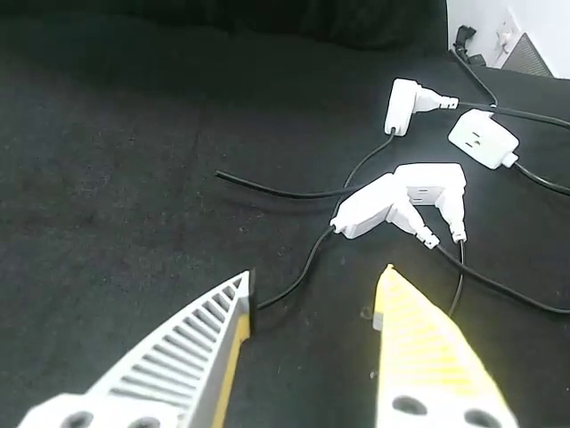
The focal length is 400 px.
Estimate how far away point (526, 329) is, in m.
0.260
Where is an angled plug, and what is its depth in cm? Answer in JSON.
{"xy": [403, 99], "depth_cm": 34.3}
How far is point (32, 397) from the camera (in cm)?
20.8
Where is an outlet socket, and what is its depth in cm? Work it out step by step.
Location: (481, 137)
Edge pixels: (459, 118), (516, 160)
Span in pixels = sqrt((516 - 459)**2 + (160 - 118)**2) = 71 px
Physical span ~ 5.6 cm
Distance from the camera = focal length * physical span / span in pixels = 400 * 5.6 / 71 = 31.5 cm
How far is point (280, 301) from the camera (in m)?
0.252
